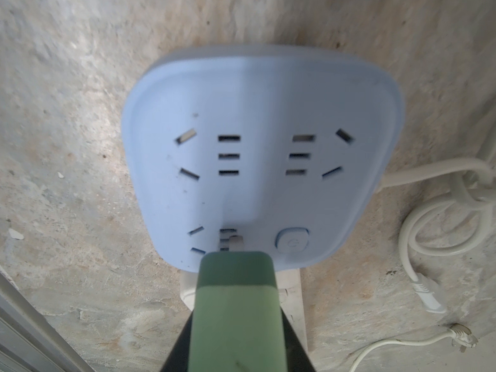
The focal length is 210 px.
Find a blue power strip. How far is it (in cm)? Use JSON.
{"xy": [261, 99], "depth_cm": 7.0}
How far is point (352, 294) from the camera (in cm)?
23.0
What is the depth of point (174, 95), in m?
0.069
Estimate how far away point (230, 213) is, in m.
0.098
